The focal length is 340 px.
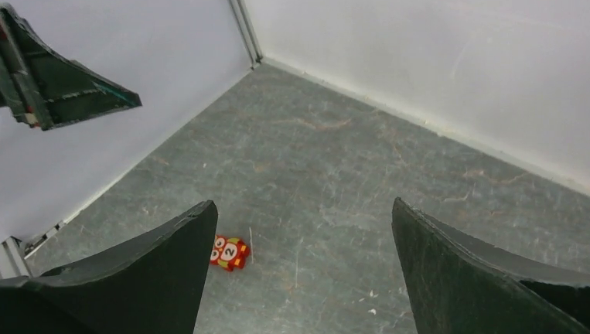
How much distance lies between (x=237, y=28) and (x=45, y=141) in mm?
521

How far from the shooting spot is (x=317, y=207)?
1.983ft

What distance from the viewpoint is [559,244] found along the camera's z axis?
1.554 feet

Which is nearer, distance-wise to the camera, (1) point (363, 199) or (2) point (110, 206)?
(1) point (363, 199)

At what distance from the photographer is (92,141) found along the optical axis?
76.7 cm

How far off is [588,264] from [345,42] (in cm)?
56.0

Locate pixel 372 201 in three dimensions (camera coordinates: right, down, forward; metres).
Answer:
(0.138, 0.061, 0.587)

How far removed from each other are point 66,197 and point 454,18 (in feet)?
2.869

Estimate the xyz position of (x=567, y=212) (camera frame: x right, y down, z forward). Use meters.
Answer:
(0.423, 0.070, 0.499)

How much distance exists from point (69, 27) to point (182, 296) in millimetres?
725

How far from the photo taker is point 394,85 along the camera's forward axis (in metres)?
0.683

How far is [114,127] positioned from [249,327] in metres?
0.564

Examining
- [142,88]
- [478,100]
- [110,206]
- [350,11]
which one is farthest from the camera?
[142,88]

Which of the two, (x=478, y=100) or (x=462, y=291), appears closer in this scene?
(x=462, y=291)

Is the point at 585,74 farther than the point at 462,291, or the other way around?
the point at 585,74

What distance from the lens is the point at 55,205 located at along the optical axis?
77.4cm

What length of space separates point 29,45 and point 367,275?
48.4cm

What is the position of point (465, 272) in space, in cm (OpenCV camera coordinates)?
(4.1, 2.6, 7.9)

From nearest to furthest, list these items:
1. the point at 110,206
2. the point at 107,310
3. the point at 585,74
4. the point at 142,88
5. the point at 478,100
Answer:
the point at 107,310, the point at 585,74, the point at 478,100, the point at 110,206, the point at 142,88

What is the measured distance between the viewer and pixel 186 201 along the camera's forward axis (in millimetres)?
681

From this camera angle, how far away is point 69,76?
300 mm

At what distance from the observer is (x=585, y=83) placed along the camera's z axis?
0.433 metres

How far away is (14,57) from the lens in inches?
10.83
